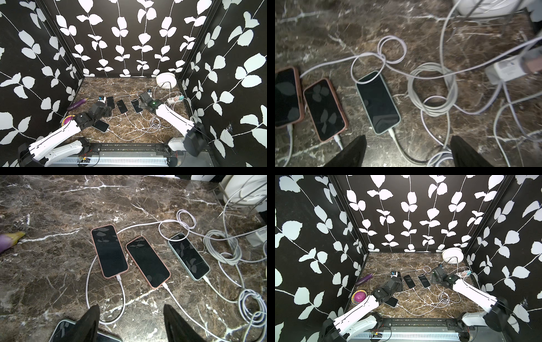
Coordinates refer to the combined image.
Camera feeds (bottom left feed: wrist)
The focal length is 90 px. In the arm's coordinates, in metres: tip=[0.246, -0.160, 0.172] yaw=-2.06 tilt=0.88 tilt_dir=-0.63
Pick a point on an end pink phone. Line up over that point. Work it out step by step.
End pink phone: at (109, 251)
Spot straight below the gripper: (120, 302)
Offset right in the picture: about -0.038 m
Offset up in the picture: about 0.126 m
Picture right, in the arm's axes = (cos(yaw), sin(yaw)) = (cos(-2.06), sin(-2.06)) = (-0.470, -0.883)
Picture up, in the arm's axes = (-sin(yaw), cos(yaw)) = (0.883, -0.470)
Move = offset right * picture right + offset up * picture up = -0.038 * (-0.470, -0.883) + 0.126 * (0.883, -0.470) = (0.129, -0.026) m
New position = tip + move = (0.246, -0.160) + (0.129, -0.026) = (0.375, -0.186) m
Length of the move = sqrt(0.129^2 + (-0.026)^2) = 0.132 m
Lined up before moving (within 0.02 m)? 0.132 >= 0.02, so no
